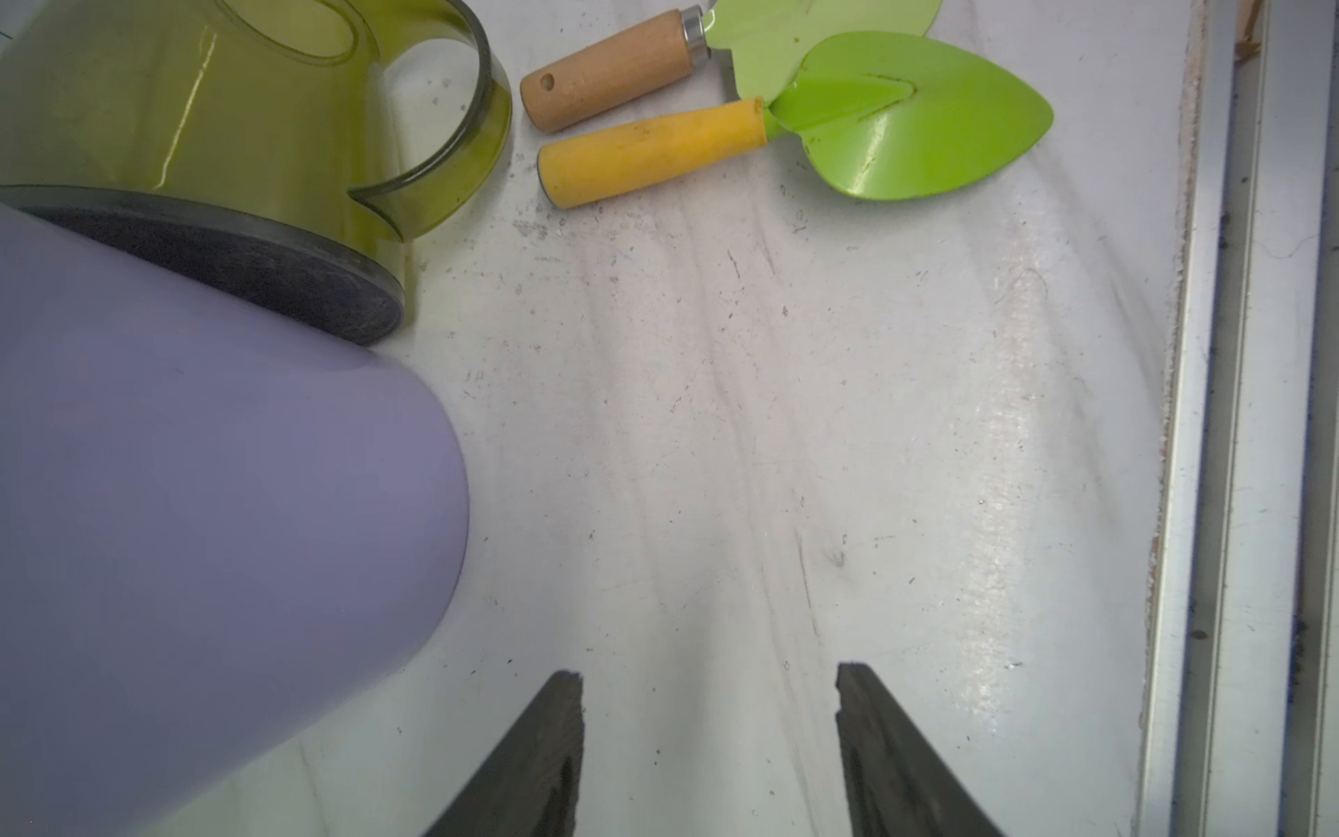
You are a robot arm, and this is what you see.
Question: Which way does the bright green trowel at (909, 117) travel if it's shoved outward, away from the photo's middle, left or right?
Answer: right

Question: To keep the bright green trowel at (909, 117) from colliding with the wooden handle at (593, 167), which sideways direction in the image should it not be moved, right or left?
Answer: left

